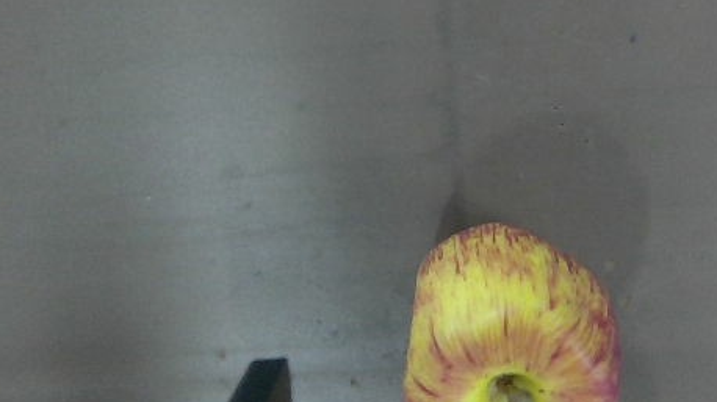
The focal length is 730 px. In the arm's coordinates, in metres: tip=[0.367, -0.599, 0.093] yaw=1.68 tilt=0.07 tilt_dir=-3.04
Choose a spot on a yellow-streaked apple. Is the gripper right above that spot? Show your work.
Yellow-streaked apple: pixel (515, 352)
Where the gripper would land: (501, 334)
Gap right in the image ~ 0.003 m
Gap up in the image ~ -0.005 m
Image right, in the arm's axes = (cos(yaw), sin(yaw)) = (cos(1.68), sin(1.68)) = (-0.109, 0.994)
Image up, in the arm's axes = (-sin(yaw), cos(yaw)) = (-0.994, -0.109)
Move = gap right * image right + gap up * image up = 0.003 * (-0.109, 0.994) + (-0.005) * (-0.994, -0.109) = (0.005, 0.004) m
Target = tip + move = (0.367, -0.599) + (0.005, 0.004) = (0.372, -0.595) m
Distance to move = sqrt(0.005**2 + 0.004**2) = 0.006 m
Lined up (within 0.02 m)? 0.006 < 0.02, so yes
